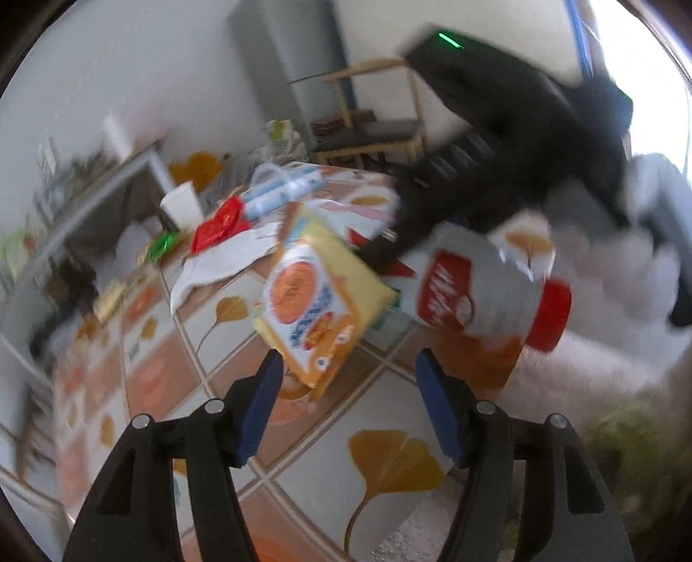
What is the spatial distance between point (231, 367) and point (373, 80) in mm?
1776

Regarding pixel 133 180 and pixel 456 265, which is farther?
pixel 133 180

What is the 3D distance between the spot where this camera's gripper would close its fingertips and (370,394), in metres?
0.028

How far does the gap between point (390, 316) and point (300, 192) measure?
0.929 feet

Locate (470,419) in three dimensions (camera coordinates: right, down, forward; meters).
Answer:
(0.037, 0.038, 0.066)

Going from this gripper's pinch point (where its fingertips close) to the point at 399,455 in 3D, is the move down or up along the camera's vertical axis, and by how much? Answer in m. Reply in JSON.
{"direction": "down", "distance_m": 0.045}

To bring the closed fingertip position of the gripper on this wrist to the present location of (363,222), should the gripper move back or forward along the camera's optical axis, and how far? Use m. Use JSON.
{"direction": "forward", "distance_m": 0.023}

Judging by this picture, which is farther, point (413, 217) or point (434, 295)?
point (434, 295)

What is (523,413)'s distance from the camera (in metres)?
0.113

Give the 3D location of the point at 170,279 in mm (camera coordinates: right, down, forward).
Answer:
(-260, -17, 331)

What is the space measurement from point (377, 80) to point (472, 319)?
1.740m

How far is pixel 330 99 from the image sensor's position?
4.913 ft

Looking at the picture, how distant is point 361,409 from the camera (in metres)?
0.135

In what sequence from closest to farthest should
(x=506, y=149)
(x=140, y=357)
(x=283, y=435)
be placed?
1. (x=506, y=149)
2. (x=283, y=435)
3. (x=140, y=357)

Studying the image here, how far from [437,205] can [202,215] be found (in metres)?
0.497

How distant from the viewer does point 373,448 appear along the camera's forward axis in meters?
0.116

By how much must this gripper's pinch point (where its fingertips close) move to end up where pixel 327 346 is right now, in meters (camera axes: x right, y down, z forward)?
(-0.010, -0.006, 0.006)

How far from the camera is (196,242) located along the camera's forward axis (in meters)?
0.354

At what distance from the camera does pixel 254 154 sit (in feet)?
4.326

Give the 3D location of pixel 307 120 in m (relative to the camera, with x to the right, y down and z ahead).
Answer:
(-0.258, -1.134, 1.497)

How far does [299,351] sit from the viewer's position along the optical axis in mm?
142

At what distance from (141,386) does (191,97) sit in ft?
7.077

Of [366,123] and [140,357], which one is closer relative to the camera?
[140,357]

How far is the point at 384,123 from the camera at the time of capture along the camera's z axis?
97.5 centimetres

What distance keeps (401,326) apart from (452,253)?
0.207 ft

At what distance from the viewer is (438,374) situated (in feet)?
0.284

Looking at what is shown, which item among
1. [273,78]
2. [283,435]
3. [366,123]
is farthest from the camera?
[273,78]
